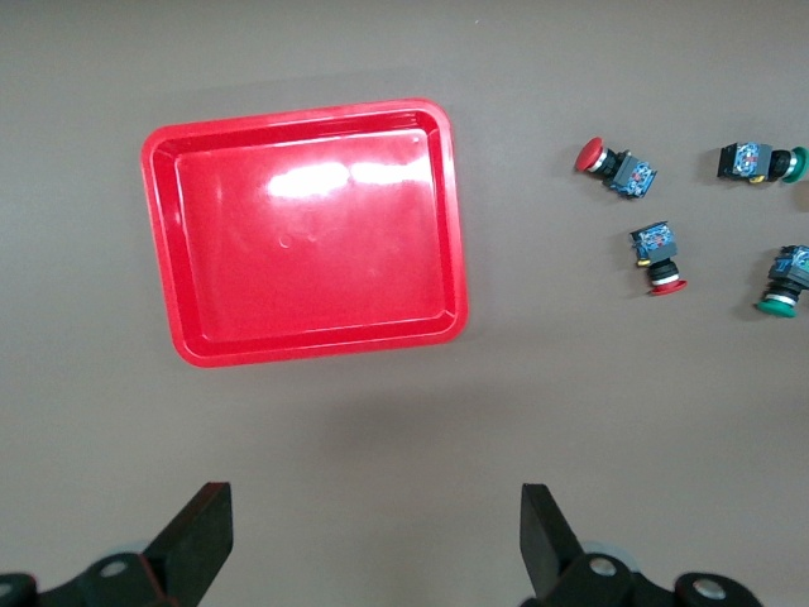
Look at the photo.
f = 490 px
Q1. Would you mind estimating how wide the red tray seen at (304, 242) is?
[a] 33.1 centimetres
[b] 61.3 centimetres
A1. [a] 33.1 centimetres

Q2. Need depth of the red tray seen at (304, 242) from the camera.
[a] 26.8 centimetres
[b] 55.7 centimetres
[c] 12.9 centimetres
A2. [b] 55.7 centimetres

